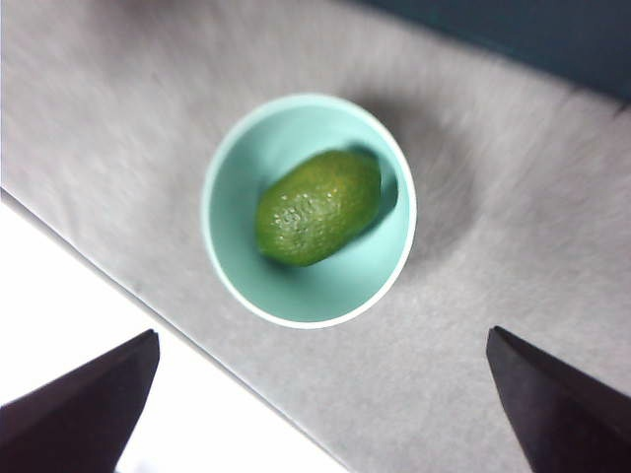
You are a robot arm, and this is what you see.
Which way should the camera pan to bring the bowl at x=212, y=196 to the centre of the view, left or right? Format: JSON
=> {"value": "left"}
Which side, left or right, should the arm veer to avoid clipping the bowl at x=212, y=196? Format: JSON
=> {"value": "right"}
